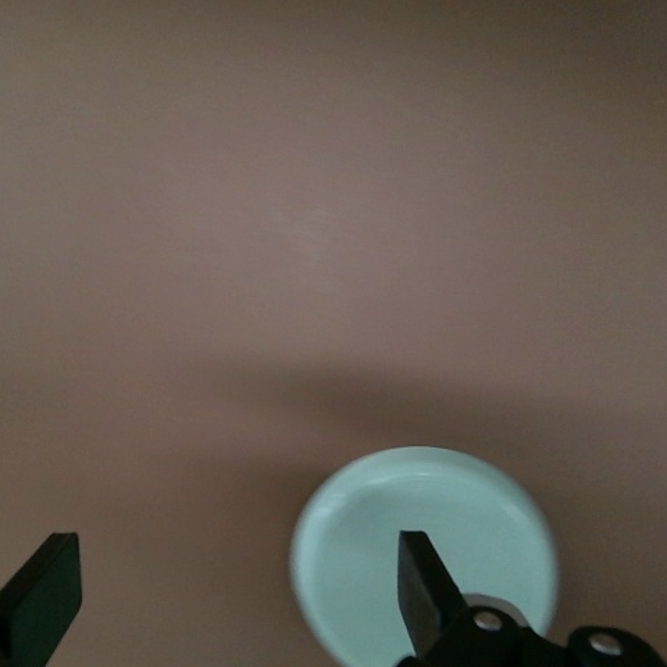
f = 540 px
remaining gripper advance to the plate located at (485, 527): 19.3 centimetres
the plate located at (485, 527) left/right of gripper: Right
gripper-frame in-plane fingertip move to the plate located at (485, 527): 15.5 centimetres right, 8.3 centimetres down
